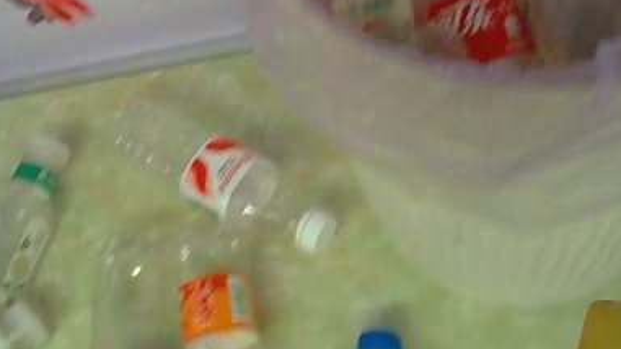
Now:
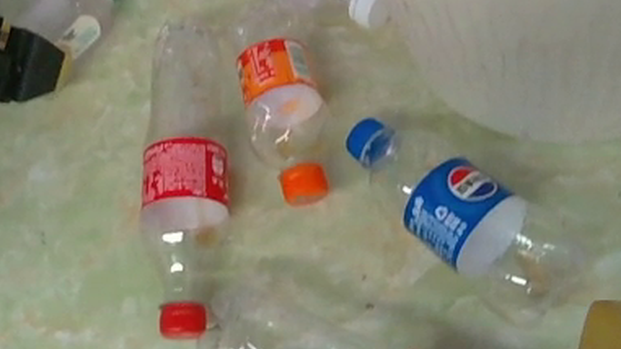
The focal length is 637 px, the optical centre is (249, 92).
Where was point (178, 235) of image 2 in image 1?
out of view
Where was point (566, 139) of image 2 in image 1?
out of view
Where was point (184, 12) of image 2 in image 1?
[121, 212]
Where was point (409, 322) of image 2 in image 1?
out of view
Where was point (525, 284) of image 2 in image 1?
out of view
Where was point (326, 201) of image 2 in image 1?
out of view
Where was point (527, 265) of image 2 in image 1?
out of view
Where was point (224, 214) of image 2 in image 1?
out of view
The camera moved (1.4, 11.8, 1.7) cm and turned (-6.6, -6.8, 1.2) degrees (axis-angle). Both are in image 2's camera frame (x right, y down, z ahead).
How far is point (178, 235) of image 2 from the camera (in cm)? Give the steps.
In image 1: out of view, so can't triangulate
Depth: about 42.1 cm
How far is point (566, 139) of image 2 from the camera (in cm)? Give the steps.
In image 1: out of view, so can't triangulate
Depth: about 39.7 cm
